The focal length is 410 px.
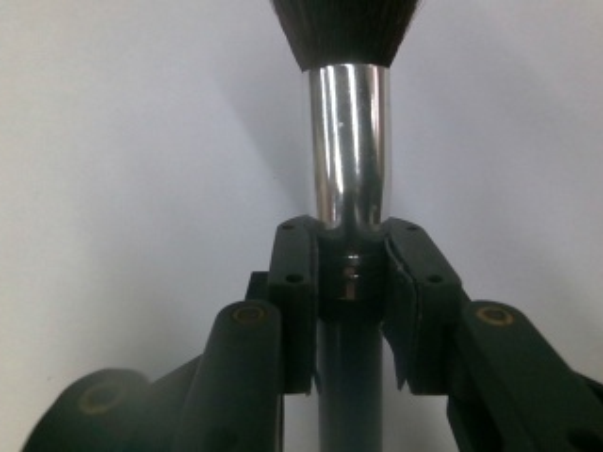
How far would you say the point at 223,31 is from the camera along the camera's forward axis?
17.7cm

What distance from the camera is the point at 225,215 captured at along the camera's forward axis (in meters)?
0.16

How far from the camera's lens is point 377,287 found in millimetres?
82

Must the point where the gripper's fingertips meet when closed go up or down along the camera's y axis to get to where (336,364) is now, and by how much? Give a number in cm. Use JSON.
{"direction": "down", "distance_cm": 2.2}

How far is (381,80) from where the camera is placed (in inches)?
2.94

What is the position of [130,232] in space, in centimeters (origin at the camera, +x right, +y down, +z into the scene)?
(-6.8, 0.3, 16.5)

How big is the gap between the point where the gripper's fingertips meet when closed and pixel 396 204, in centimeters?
5.5

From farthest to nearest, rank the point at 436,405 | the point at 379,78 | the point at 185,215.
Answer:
the point at 185,215 > the point at 436,405 > the point at 379,78

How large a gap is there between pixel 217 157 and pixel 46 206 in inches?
2.90

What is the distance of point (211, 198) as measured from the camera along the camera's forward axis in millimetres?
165

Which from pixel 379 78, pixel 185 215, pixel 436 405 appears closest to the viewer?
pixel 379 78

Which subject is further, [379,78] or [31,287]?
[31,287]

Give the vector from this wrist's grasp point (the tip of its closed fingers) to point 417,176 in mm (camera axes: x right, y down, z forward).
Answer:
(34, -26, 47)

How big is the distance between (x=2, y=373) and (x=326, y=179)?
160 millimetres

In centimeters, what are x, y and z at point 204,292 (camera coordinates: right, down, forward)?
(-3.7, 2.6, 15.8)

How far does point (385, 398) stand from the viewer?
14.6cm

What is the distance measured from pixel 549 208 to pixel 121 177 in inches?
6.67

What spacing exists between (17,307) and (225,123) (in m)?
0.11

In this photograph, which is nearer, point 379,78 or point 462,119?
point 379,78

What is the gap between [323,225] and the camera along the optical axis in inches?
3.20

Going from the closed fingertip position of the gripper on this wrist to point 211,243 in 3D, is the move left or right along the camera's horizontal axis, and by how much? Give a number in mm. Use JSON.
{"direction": "left", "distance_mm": 46}

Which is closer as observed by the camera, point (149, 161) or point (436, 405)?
point (436, 405)

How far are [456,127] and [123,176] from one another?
0.14 metres

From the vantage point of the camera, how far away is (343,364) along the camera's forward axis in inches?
3.32

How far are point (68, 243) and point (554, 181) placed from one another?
0.19 metres

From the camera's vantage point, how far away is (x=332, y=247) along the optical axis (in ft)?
0.27

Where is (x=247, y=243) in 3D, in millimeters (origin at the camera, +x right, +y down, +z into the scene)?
(-21, 7, 160)
